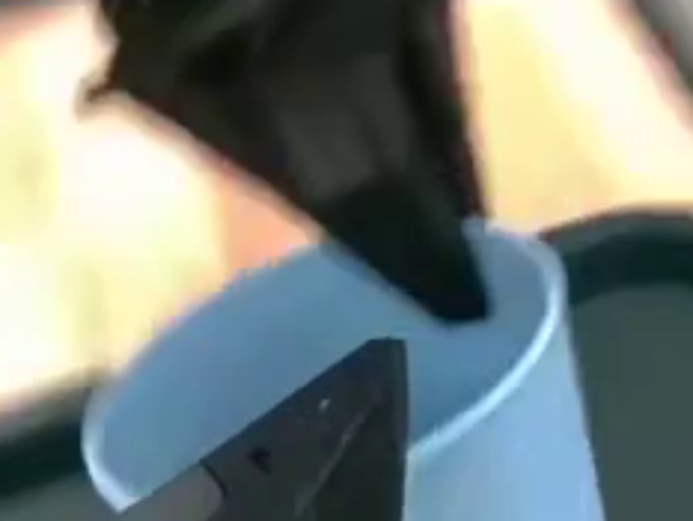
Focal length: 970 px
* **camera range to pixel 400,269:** 181 millimeters
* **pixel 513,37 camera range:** 379 millimeters
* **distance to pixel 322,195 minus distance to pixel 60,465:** -114 millimeters
